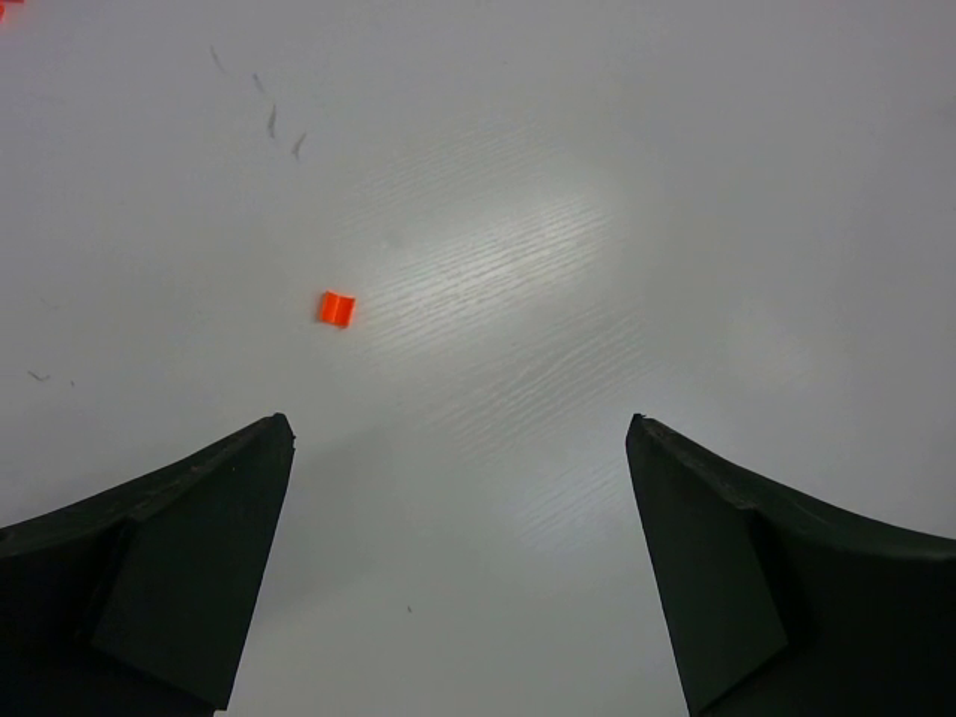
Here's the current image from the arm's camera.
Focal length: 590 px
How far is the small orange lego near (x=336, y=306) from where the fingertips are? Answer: around 0.185 metres
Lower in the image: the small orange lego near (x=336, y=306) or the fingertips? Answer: the fingertips
